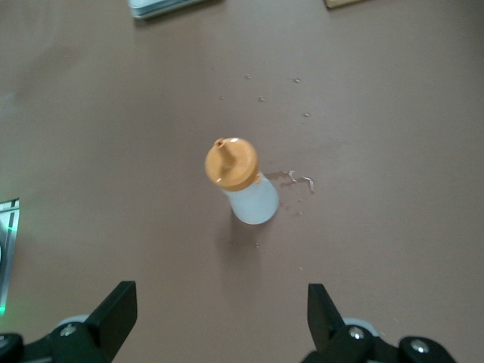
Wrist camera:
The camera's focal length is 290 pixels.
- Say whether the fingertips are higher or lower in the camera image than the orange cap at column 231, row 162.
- lower
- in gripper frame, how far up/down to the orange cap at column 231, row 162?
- 6.6 cm up
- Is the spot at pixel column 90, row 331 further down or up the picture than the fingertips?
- down
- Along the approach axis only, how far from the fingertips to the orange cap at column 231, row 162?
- 11.7 cm
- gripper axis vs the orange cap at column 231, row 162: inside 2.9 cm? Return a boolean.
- false
